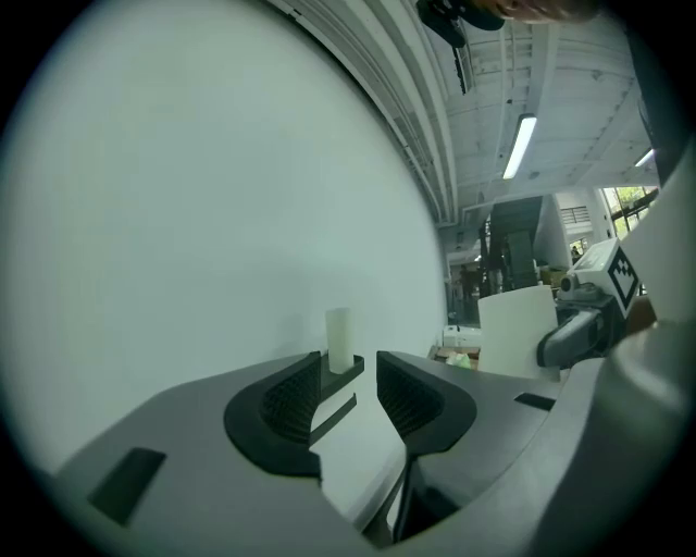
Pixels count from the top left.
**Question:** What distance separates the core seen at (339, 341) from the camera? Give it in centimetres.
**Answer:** 23.7 centimetres.

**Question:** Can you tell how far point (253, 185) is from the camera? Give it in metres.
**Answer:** 0.237 metres.

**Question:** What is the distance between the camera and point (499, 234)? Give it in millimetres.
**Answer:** 3590 millimetres.

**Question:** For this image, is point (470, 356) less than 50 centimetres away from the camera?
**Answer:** No.

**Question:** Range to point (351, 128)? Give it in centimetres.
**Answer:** 60.0 centimetres.

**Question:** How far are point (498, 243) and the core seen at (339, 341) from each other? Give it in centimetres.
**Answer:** 566.5 centimetres.

